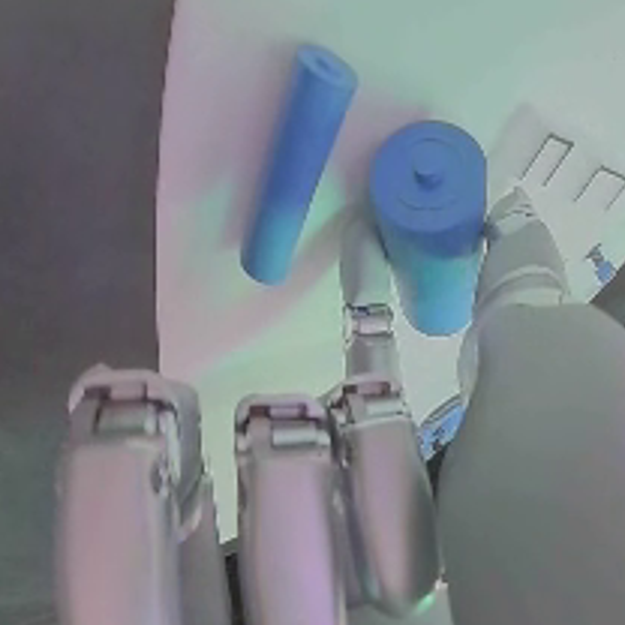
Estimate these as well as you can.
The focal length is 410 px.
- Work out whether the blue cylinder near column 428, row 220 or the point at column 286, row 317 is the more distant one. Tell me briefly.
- Looks like the point at column 286, row 317.
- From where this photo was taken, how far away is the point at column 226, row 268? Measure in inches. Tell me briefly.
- I'd estimate 4.9 inches.
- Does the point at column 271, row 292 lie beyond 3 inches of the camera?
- yes
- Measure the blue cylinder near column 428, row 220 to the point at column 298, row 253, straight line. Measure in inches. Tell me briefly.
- That's roughly 1.8 inches.
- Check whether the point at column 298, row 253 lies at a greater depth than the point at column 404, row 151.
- yes
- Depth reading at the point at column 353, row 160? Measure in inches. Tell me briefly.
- Roughly 4.5 inches.
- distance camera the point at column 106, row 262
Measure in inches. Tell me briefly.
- Its depth is about 4.3 inches.
